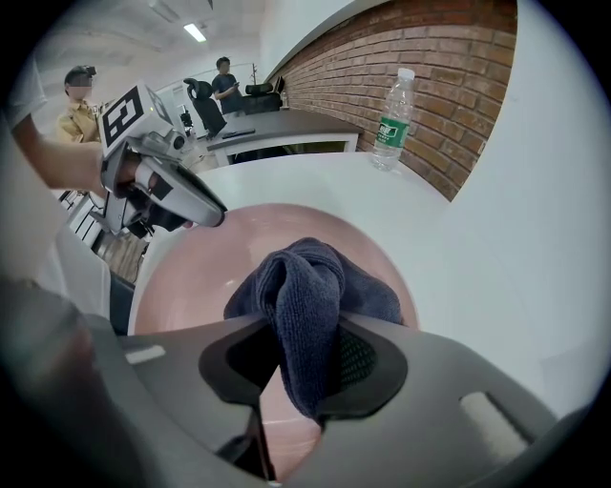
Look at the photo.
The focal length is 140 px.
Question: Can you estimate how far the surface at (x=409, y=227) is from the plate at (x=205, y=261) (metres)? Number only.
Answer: 0.293

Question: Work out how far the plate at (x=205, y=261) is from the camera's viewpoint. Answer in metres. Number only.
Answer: 0.154

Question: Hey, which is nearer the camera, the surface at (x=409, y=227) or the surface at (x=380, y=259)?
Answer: surface at (x=380, y=259)

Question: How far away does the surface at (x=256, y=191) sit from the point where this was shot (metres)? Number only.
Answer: 0.249

